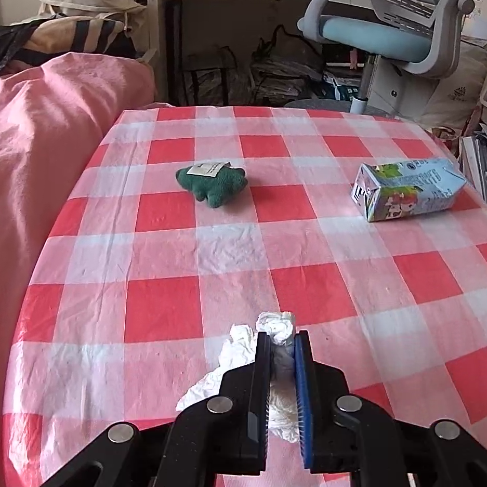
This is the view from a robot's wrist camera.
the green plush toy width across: 5.8 centimetres
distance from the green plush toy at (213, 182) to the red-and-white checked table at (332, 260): 12.8 centimetres
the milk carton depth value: 28.9 centimetres
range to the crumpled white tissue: 13.7 centimetres
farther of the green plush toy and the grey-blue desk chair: The grey-blue desk chair
